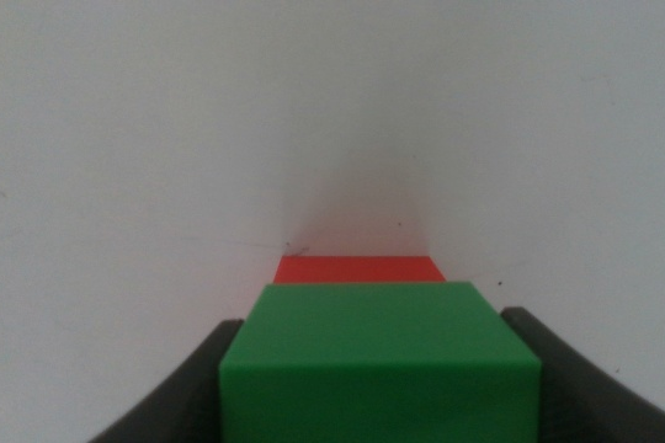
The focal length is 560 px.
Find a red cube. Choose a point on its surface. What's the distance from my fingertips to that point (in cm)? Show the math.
Where the fingertips would meet: pixel (383, 357), depth: about 11.9 cm
Red cube: pixel (358, 267), depth: about 16.2 cm
Forward = object depth - fingertip depth = 16.2 - 11.9 = 4.3 cm
Right of the fingertips: about -0.6 cm
Down from the fingertips: about -1.6 cm
Straight-line distance = sqrt(forward^2 + right^2 + down^2) = sqrt(4.3^2 + (-0.6)^2 + (-1.6)^2) = 4.6 cm
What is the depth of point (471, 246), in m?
0.170
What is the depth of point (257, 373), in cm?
9.3
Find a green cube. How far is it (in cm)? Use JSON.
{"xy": [379, 362], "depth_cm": 9.5}
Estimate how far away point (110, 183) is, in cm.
16.1
